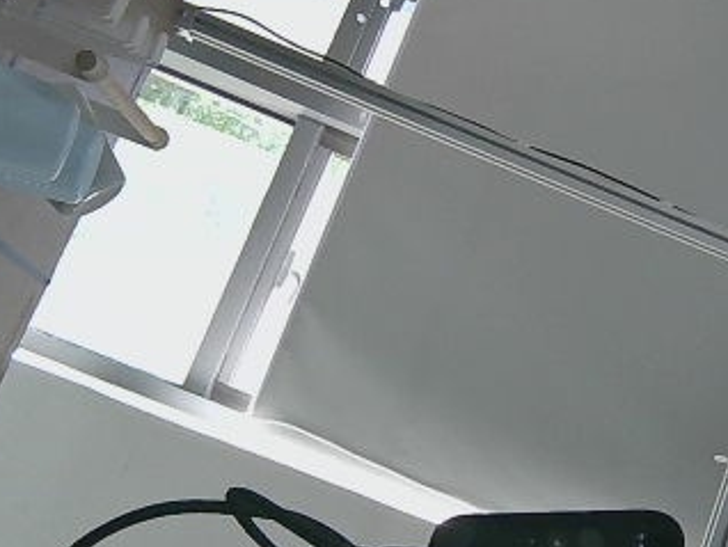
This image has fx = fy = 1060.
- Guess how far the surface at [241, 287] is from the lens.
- 2.75 m.
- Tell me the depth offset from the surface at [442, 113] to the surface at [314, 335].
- 1.19 m.
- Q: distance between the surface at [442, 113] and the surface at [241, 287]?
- 1.43 m.
